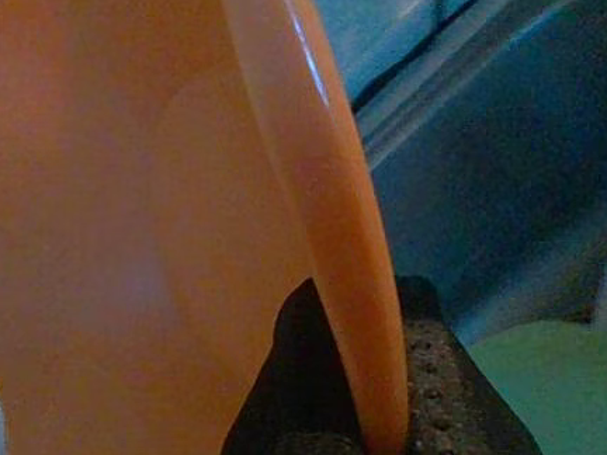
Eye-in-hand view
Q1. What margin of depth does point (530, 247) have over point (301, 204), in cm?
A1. 36.6 centimeters.

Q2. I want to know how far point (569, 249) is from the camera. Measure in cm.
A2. 41.9 centimeters.

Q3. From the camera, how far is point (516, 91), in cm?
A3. 40.4 centimeters.

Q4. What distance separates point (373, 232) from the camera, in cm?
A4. 6.2 centimeters.

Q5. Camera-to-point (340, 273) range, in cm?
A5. 6.1 centimeters.

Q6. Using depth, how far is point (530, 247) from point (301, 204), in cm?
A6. 40.4 centimeters.

